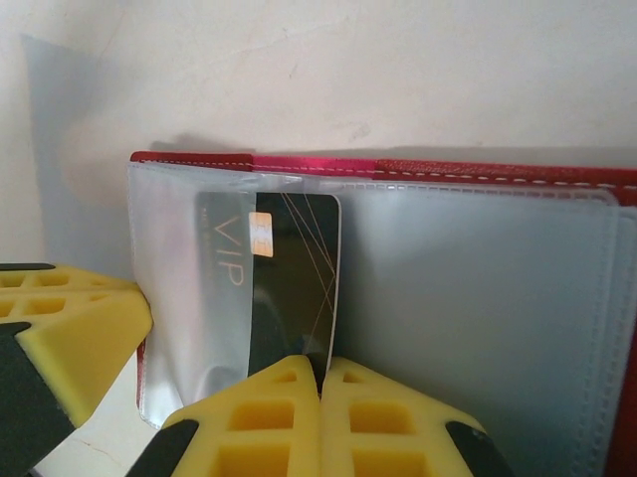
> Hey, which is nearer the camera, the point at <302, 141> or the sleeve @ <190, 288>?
point at <302, 141>
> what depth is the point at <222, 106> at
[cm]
12
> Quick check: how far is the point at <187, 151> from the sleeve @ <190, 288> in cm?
5
